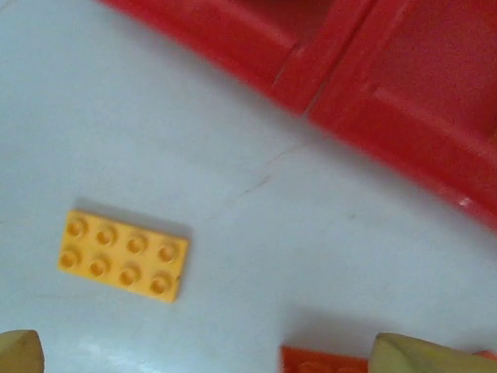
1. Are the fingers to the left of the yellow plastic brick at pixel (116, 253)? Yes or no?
no
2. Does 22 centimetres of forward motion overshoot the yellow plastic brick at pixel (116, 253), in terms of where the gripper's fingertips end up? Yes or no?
yes
